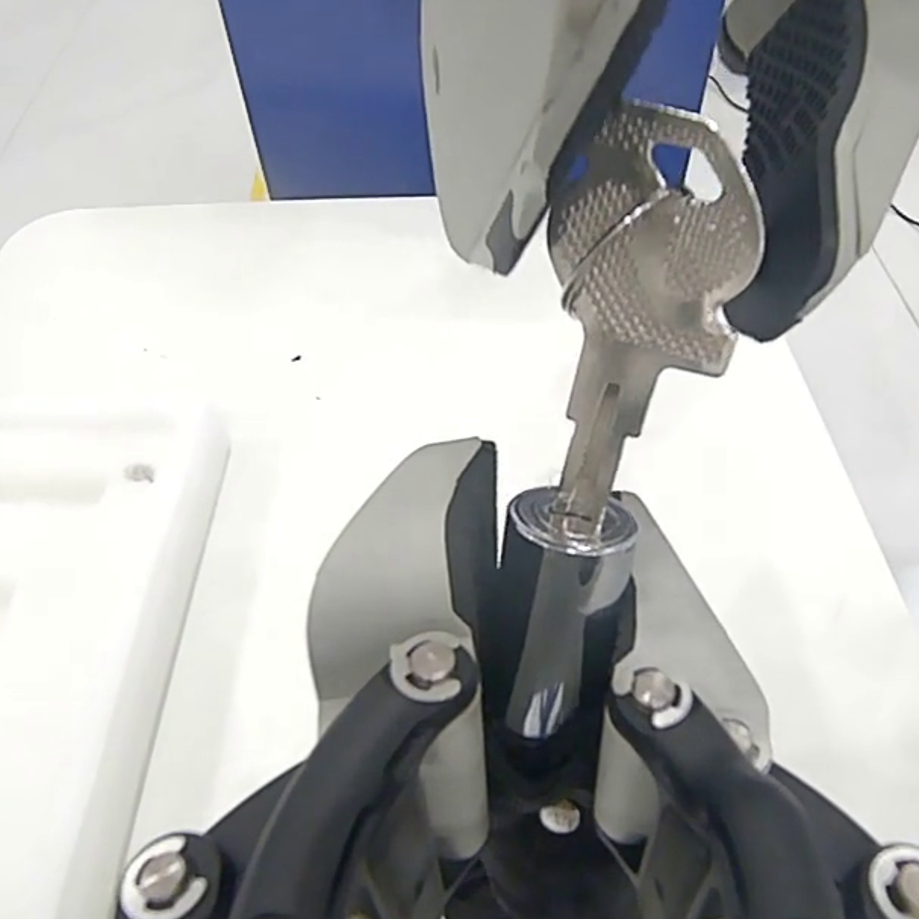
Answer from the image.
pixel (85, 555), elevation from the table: 3.0 cm.
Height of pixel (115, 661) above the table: 3.2 cm.
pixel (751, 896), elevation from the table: 28.7 cm.
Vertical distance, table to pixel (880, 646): 0.0 cm.
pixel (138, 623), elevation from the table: 3.1 cm.
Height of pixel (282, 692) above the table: 0.0 cm.
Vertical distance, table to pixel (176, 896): 28.0 cm.
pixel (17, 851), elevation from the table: 3.3 cm.
